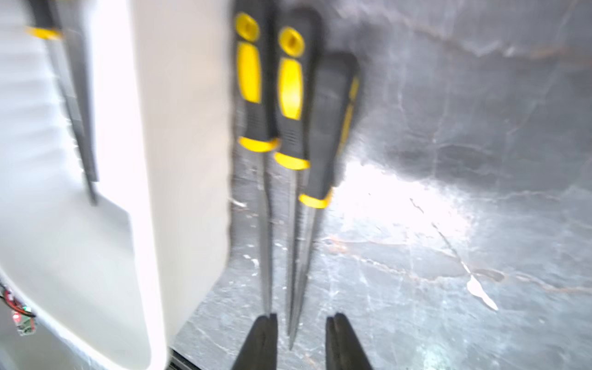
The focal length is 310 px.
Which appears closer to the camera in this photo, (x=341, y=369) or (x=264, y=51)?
(x=341, y=369)

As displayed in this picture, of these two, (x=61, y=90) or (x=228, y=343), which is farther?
(x=228, y=343)

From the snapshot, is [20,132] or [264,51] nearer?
[264,51]

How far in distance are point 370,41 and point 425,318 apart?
12.1 centimetres

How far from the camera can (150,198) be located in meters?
0.100

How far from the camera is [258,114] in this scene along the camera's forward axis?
0.435ft

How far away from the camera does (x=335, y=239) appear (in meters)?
0.157

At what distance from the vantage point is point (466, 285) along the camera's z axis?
0.136 m

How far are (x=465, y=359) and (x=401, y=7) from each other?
149 mm

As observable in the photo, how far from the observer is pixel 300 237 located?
0.549 ft

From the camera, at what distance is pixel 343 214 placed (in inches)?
5.87

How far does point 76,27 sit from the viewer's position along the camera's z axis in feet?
0.566

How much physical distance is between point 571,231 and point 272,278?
14.2 cm

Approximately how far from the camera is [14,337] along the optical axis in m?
0.518

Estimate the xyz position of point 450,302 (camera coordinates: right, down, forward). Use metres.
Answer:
(0.070, 0.048, 0.143)

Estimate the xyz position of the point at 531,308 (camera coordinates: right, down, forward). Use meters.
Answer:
(0.095, 0.046, 0.127)

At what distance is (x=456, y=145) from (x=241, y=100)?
0.095 meters

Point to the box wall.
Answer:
(164, 118)
